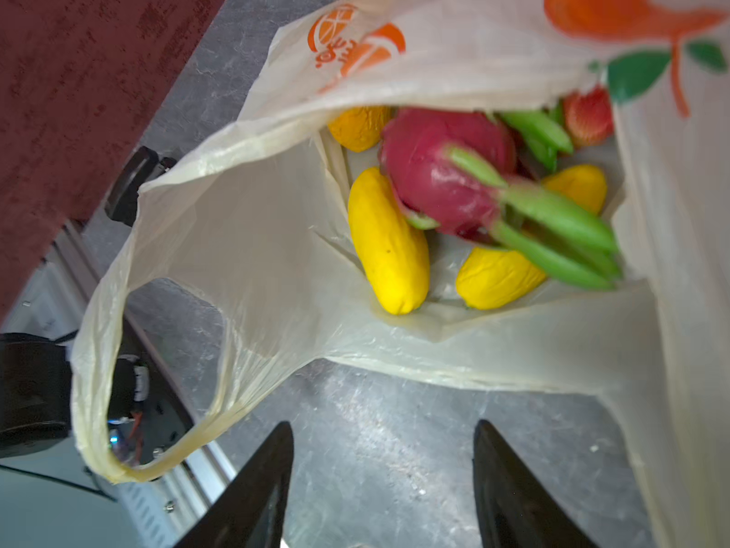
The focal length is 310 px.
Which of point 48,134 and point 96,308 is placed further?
point 48,134

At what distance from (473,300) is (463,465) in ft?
0.391

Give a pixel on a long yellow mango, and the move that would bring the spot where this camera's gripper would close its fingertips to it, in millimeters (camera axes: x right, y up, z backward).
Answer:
[388, 242], offset (13, 71, -133)

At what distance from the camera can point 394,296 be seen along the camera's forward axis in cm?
23.1

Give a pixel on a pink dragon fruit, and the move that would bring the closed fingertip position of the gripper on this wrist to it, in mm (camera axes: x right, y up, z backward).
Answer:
(444,175), offset (44, 105, -88)

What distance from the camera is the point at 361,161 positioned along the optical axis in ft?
1.010

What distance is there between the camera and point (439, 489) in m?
0.237

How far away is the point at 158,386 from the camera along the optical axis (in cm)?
35.8

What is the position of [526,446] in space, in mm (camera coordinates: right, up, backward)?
(117, -116, -219)

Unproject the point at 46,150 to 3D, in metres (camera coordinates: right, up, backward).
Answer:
(-0.447, 0.163, -0.448)

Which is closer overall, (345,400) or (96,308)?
(96,308)

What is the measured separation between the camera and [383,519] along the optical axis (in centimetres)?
24.9

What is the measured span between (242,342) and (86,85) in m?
0.455

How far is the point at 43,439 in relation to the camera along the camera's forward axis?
10.04 inches

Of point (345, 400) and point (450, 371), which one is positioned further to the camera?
point (345, 400)

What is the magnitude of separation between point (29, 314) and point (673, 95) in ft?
2.437

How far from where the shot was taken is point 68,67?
0.421m

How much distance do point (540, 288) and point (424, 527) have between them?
0.189m

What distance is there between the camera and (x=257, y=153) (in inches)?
4.76
